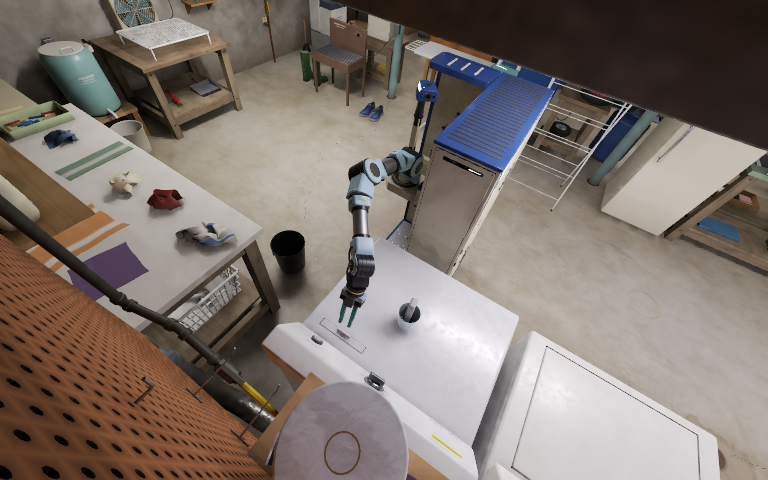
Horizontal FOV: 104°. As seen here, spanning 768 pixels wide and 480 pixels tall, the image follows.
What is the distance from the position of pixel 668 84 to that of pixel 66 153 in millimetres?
2445

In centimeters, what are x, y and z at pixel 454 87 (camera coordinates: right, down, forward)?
(38.2, -82.6, 163.2)

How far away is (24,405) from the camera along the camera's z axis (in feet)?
0.540

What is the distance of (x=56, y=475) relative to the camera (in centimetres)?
13.8

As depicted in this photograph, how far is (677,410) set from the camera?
6.532ft

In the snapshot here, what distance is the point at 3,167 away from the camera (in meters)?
0.942

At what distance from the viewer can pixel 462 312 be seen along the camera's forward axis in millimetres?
1245

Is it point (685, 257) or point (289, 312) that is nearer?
point (289, 312)

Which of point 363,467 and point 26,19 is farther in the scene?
point 26,19

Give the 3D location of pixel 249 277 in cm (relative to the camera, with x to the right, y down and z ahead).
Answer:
(-100.7, 28.1, 225.6)

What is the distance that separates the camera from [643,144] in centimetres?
295.9

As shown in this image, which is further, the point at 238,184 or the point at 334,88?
the point at 334,88

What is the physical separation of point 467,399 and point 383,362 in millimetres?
314

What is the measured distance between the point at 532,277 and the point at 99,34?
4.506 meters

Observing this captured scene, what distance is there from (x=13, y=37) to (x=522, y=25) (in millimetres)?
4010

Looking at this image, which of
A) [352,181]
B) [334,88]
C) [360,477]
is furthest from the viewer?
[334,88]

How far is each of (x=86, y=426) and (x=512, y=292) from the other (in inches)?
100.75

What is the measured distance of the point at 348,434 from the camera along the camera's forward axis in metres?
0.358

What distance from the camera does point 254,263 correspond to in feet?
5.304

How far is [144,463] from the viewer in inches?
8.36

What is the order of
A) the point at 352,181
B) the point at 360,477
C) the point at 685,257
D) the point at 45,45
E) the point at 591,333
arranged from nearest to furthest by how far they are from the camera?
the point at 360,477
the point at 352,181
the point at 591,333
the point at 45,45
the point at 685,257

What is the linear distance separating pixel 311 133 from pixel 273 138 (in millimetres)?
423

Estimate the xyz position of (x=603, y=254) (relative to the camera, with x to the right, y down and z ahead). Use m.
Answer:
(2.027, 0.134, 2.783)
